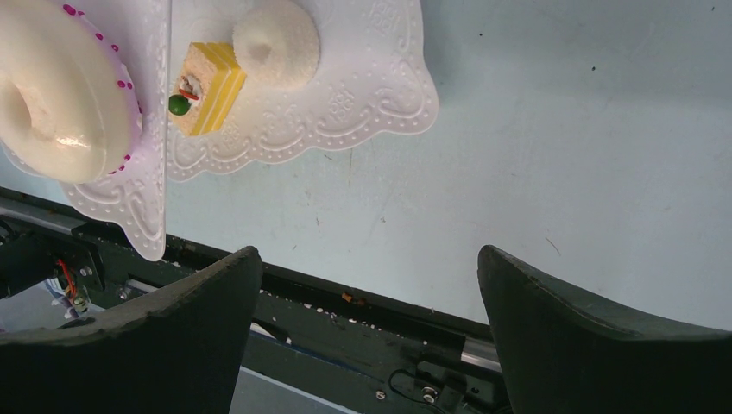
With x increasing toward the image's left edge, which of the donut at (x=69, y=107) or the small white round cake at (x=275, y=34) has the larger x?
the donut
Starting at the camera, which would the arm touch after the shorter straight move, the donut or the yellow cake at (x=211, y=77)?
the donut
Suppose a light puff of air blows the small white round cake at (x=275, y=34) slightly toward the camera's right. Do the small white round cake at (x=275, y=34) and the donut end up closer together or further apart?
further apart
If the items were listed from top to bottom as they appear in the image, would the donut come before the small white round cake at (x=275, y=34)?
no
Suppose the lens is sharp at the distance of the yellow cake at (x=211, y=77). Is the donut blurry from being behind the focus or in front of the focus?
in front of the focus
